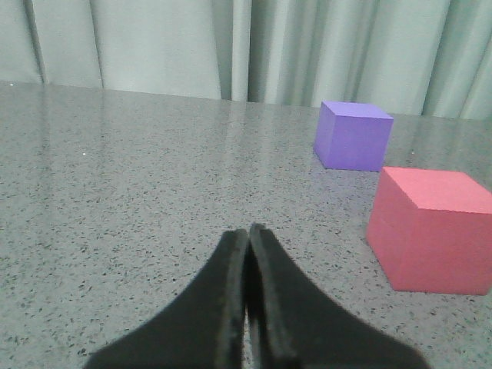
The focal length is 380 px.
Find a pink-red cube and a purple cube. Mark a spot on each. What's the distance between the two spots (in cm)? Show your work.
Pink-red cube: pixel (429, 228), depth ~ 21.7 cm
Purple cube: pixel (354, 130), depth ~ 38.6 cm
Gap across the image ~ 7.3 cm
Depth gap = 38.6 - 21.7 = 16.9 cm
Straight-line distance = sqrt(gap across the image**2 + depth gap**2) = sqrt(7.3**2 + 16.9**2) = 18.4 cm
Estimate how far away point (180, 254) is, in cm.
24.8
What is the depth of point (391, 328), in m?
0.206
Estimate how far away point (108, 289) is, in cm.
21.5
